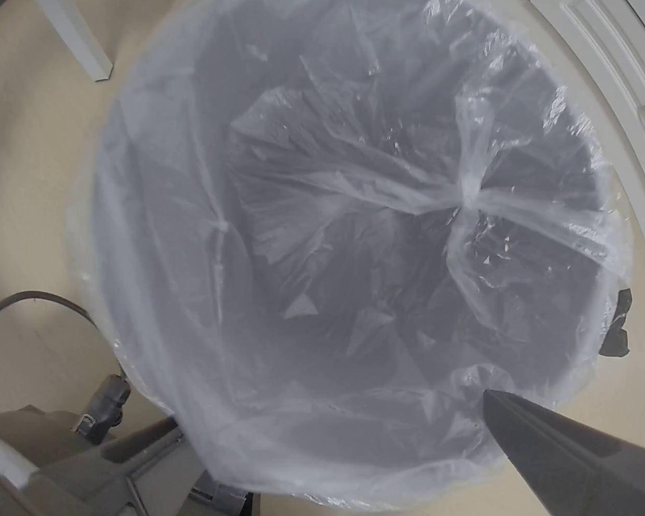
What is the distance between the camera and point 525,39 (meters)? Just the number. 0.094
Is the separation between point 579,226 and the camera under 0.2 m? (Y/N) Y
Distance of point 579,159 from the lens (meters)? Just the number. 0.107
